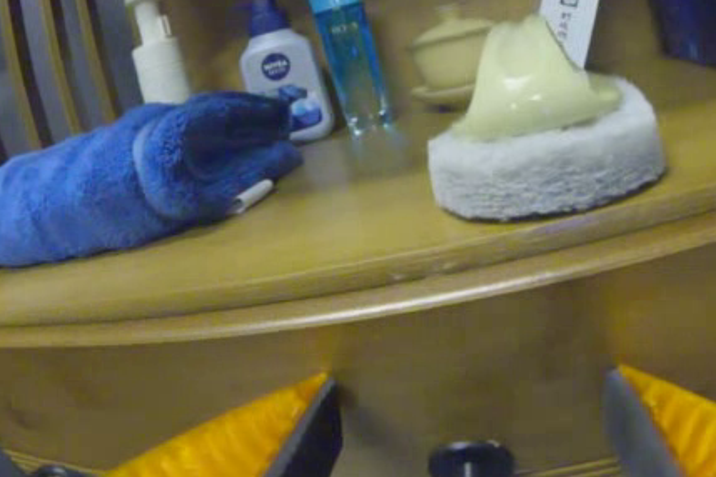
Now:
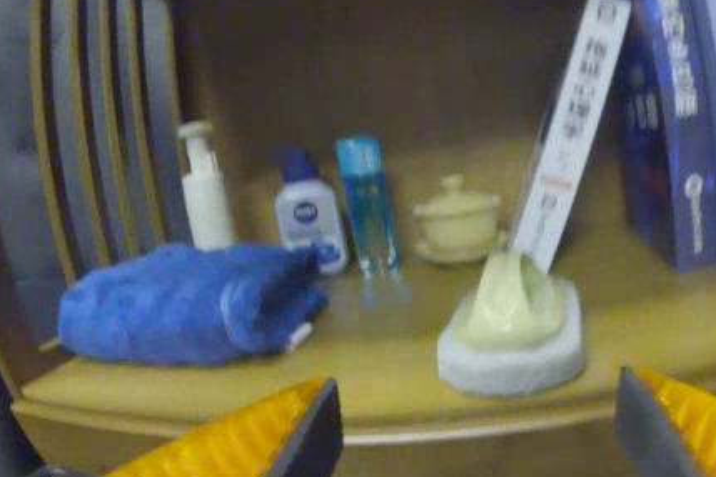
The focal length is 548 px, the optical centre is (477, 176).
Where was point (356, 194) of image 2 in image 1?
[333, 35]
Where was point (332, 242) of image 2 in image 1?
[312, 102]
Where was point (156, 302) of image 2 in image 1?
[61, 166]
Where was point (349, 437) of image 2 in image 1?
[289, 308]
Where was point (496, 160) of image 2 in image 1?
out of view
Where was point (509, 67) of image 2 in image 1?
out of view
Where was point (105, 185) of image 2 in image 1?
[37, 65]
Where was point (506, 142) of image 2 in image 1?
out of view
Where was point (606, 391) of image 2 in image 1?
out of view
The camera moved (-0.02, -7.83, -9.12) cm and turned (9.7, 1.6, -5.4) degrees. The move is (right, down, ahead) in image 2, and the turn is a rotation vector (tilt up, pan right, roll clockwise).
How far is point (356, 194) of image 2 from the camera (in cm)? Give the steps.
Same point in image 1: (333, 35)
Lens distortion: too large to triangulate
Depth by eye ≈ 48.1 cm
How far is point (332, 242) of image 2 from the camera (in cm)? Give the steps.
Same point in image 1: (312, 102)
Lens distortion: too large to triangulate
Depth by eye ≈ 49.9 cm
